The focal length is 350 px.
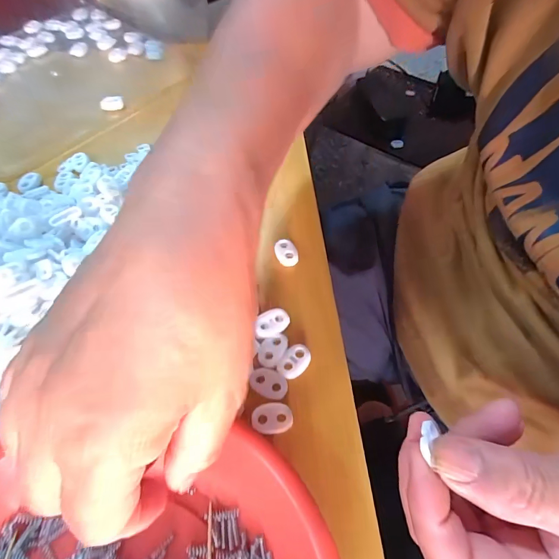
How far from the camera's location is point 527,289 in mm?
199

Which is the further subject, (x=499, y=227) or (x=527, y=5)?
(x=499, y=227)

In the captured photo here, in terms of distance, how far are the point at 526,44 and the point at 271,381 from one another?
0.222 meters

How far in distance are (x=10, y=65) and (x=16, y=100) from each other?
88mm

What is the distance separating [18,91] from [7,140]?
0.086 m

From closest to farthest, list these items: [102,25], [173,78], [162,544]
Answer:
1. [162,544]
2. [173,78]
3. [102,25]

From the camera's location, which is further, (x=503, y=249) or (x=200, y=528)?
(x=503, y=249)

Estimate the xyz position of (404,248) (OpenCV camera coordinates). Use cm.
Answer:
(10.3, -2.5, 29.0)

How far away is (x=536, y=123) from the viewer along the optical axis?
182mm

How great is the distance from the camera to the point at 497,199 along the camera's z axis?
20.2 centimetres

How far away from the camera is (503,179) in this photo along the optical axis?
20.2 centimetres

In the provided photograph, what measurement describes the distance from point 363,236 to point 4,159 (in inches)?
13.10

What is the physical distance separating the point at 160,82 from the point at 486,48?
1.023 ft

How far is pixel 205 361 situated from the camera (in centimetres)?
10.8

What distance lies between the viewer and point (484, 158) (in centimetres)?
20.9

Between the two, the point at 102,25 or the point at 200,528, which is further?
the point at 102,25

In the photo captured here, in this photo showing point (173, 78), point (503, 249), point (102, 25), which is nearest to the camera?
point (503, 249)

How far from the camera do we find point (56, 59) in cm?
41.3

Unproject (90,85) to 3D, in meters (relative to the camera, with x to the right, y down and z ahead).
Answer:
(-0.204, -0.209, 0.380)

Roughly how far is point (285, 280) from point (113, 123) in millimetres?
247

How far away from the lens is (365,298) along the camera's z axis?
1.040 feet

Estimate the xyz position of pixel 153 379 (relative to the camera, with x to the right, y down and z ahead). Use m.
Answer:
(-0.036, 0.029, 0.101)

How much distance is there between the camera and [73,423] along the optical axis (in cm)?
9.8
